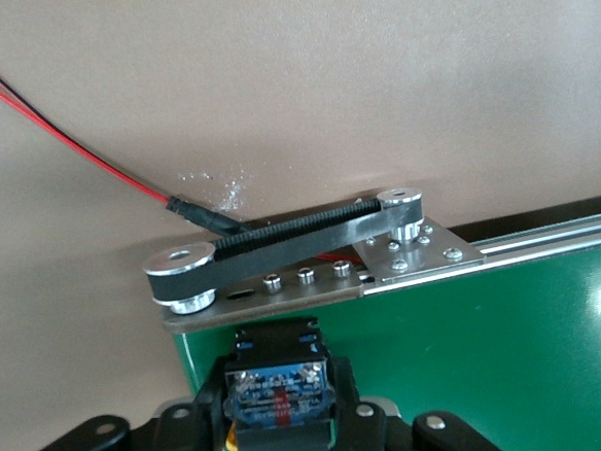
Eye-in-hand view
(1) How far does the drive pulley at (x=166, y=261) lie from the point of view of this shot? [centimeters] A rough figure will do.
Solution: It's 16cm away.
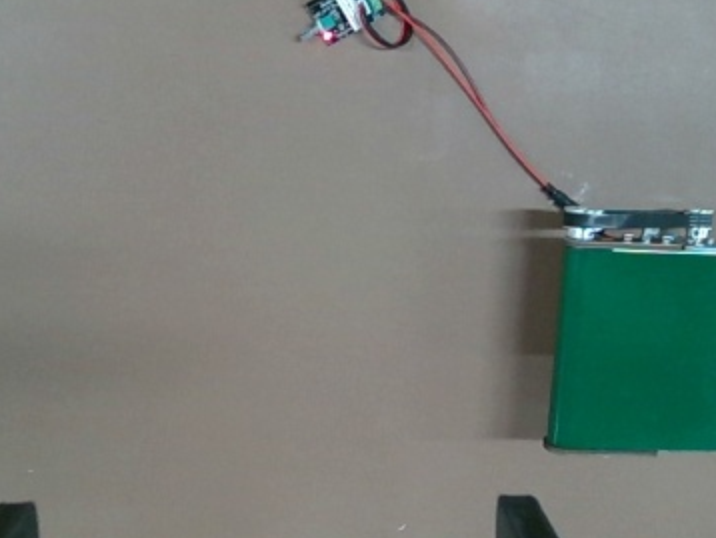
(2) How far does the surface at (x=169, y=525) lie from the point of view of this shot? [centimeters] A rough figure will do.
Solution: It's 64cm away.
